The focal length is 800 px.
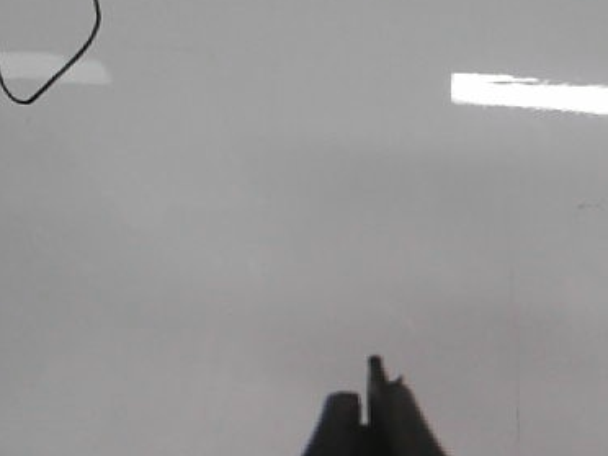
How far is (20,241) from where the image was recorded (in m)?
0.393

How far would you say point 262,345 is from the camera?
1.201ft

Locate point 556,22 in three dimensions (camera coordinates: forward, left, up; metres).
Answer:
(0.317, -0.101, 0.082)

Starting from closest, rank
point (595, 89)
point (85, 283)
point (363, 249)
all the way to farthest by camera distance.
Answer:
point (595, 89) → point (363, 249) → point (85, 283)

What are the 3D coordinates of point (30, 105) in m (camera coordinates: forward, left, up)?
(0.384, 0.126, 0.057)

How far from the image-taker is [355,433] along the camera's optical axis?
0.098m

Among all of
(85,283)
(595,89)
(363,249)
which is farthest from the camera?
(85,283)

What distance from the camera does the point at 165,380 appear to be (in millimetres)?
381

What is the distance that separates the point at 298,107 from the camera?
0.349 m

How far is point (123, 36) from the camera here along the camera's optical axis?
1.205ft

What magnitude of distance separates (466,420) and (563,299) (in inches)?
2.65

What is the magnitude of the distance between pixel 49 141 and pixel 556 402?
0.838 feet

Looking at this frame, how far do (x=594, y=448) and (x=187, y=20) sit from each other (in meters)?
0.253

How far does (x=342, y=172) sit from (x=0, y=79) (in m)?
0.167

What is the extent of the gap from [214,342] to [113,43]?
142 mm

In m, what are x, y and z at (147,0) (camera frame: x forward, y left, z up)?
(0.362, 0.068, 0.100)

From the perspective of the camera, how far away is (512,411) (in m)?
0.339

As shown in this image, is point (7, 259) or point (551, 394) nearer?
point (551, 394)

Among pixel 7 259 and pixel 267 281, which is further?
pixel 7 259

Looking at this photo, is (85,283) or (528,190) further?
(85,283)

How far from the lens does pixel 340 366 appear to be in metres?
0.357

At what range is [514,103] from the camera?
32.5 centimetres

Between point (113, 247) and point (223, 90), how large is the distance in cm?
9.0
